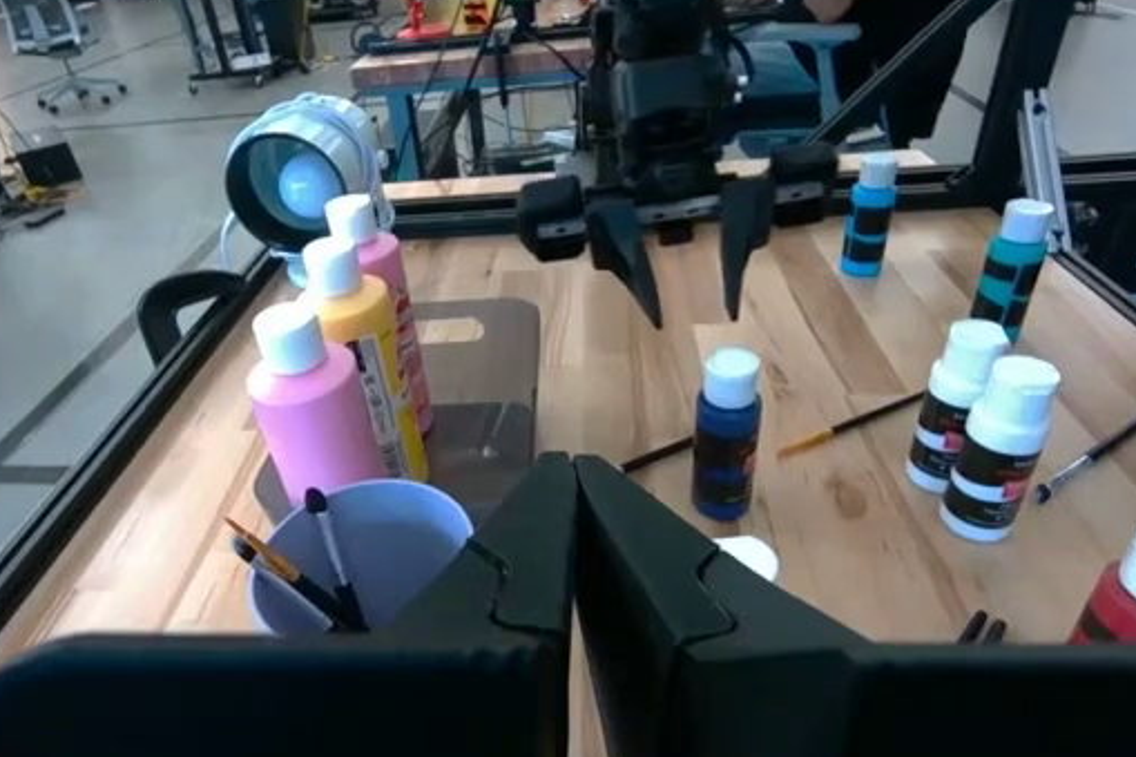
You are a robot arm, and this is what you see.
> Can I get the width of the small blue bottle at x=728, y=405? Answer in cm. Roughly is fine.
Width-wise, the small blue bottle at x=728, y=405 comes in at 3 cm.
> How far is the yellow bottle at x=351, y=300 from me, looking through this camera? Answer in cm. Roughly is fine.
The depth of the yellow bottle at x=351, y=300 is 38 cm.
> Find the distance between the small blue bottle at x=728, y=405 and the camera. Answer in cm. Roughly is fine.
From the viewpoint of this photo, the small blue bottle at x=728, y=405 is 37 cm away.
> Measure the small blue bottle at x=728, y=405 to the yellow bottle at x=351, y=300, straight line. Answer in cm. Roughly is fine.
As the crow flies, the small blue bottle at x=728, y=405 to the yellow bottle at x=351, y=300 is 20 cm.
